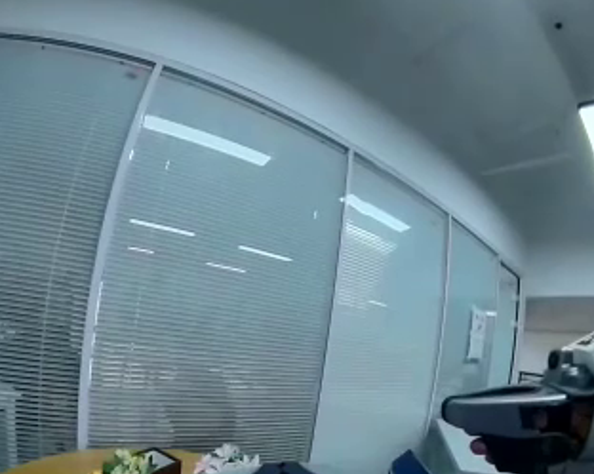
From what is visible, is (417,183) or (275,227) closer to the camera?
(275,227)

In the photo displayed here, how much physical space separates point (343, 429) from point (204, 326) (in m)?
1.013

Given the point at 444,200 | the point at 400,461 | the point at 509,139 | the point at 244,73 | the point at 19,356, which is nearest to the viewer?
the point at 19,356

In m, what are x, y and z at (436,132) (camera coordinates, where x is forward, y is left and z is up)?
(2.565, -1.249, 1.000)

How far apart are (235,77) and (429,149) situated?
168.6cm

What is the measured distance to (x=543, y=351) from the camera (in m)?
3.134

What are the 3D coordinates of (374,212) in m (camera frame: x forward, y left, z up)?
(1.837, -0.482, 0.166)

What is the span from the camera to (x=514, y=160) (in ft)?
10.101

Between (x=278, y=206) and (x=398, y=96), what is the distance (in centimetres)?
162.3

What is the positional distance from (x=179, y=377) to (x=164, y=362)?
9.1cm

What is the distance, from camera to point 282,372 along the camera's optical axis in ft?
4.150

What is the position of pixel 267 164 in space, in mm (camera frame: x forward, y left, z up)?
(1474, 144, 363)

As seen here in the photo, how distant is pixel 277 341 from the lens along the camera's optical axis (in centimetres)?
128.5

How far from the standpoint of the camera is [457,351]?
85.45 inches

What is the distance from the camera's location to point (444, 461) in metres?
1.859

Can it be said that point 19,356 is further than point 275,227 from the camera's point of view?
No

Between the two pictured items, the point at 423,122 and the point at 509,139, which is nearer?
the point at 423,122

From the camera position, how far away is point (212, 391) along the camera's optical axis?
1068mm

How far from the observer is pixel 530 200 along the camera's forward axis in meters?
3.596

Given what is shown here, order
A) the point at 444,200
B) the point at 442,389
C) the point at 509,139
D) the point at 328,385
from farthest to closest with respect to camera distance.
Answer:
the point at 509,139 → the point at 444,200 → the point at 442,389 → the point at 328,385

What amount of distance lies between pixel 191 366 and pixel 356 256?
42.87 inches

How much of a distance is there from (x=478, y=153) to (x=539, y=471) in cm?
350.4

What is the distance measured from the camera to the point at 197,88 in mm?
1365
